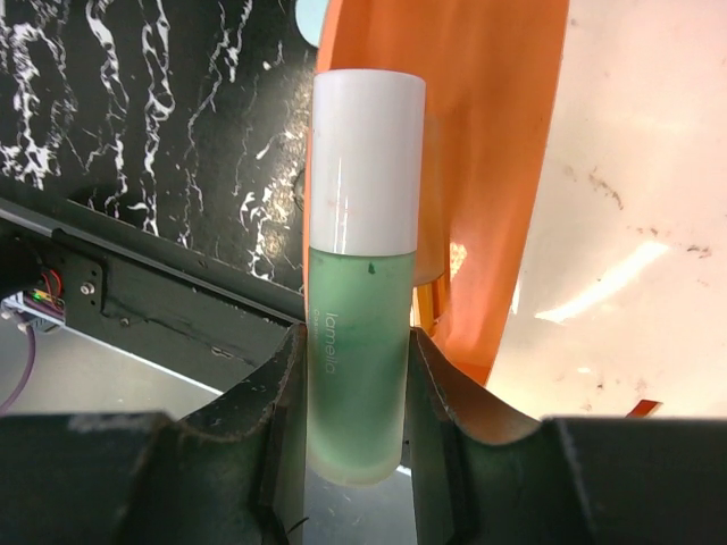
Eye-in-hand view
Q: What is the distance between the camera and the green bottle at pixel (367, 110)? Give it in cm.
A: 10.5 centimeters
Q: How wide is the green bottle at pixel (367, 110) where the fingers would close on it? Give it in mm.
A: 28 millimeters
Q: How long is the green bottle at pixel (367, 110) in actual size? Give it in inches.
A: 4.4 inches
